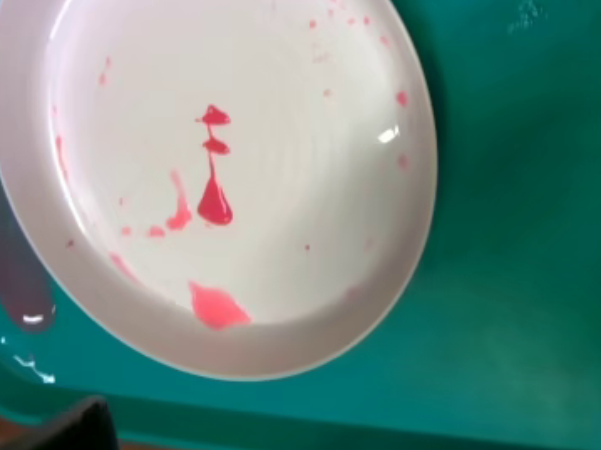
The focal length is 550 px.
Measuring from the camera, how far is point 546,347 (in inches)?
7.66

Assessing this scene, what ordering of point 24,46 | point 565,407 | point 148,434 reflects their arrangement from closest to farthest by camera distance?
1. point 565,407
2. point 24,46
3. point 148,434

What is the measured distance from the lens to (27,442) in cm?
7.8

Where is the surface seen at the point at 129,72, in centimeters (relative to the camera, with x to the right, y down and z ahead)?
(-6.7, -6.1, 22.5)

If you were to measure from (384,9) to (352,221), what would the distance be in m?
0.076

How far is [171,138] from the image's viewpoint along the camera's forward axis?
22.7 cm

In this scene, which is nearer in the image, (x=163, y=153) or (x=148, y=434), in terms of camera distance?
(x=163, y=153)

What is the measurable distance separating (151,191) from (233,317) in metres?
0.064

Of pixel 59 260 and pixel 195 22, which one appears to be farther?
pixel 59 260

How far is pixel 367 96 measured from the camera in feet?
0.624

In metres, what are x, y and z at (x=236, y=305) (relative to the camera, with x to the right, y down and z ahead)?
(-0.027, 0.035, 0.241)

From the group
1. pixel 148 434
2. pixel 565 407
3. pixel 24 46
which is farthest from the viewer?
pixel 148 434

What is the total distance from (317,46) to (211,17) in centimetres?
4.2

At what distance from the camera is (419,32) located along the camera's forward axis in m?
0.180

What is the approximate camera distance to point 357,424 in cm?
24.0

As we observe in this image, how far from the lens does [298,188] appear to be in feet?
0.693

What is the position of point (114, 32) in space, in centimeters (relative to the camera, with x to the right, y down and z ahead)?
(-7.2, -7.6, 22.3)

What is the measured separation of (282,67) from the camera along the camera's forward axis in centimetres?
19.9

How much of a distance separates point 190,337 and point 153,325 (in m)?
0.018

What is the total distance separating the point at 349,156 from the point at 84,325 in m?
0.171

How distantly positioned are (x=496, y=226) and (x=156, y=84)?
0.142 meters

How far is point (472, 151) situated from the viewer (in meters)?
0.184

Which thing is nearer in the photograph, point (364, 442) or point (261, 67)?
point (261, 67)
